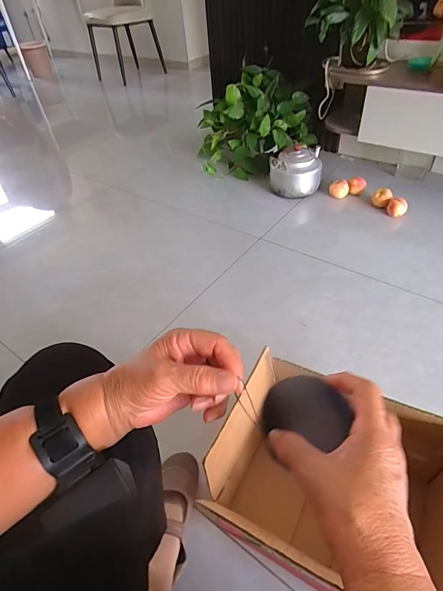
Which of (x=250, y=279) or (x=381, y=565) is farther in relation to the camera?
(x=250, y=279)

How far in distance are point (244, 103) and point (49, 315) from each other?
3.922ft

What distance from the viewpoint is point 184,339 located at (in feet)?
1.026

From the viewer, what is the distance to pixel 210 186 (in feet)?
5.215

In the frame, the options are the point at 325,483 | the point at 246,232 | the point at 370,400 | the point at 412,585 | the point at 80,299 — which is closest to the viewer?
the point at 412,585

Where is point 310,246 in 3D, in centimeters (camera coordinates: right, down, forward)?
(30.4, -17.0, 123.3)

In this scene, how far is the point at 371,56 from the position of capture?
120.0 cm

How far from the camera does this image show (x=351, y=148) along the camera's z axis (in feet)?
5.489

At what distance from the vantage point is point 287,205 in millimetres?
1419

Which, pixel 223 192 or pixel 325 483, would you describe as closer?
pixel 325 483

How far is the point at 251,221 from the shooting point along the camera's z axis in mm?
1387

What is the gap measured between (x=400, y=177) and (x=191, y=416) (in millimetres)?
1349

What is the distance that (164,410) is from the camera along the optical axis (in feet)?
1.078

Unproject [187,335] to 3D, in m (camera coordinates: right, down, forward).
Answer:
(-0.030, 0.035, 0.313)

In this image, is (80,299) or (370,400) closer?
(370,400)

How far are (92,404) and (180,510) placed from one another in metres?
0.446

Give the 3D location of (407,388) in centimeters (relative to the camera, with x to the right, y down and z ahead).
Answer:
(42.6, 21.3, 82.1)

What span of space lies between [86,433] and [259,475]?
45.2cm

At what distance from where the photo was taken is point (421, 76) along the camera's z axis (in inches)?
49.55

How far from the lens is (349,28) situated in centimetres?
118.0

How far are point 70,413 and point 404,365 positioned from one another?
2.622 ft

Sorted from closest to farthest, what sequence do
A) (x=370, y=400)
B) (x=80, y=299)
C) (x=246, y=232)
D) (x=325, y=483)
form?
(x=325, y=483), (x=370, y=400), (x=80, y=299), (x=246, y=232)

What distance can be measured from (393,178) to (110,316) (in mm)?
1274
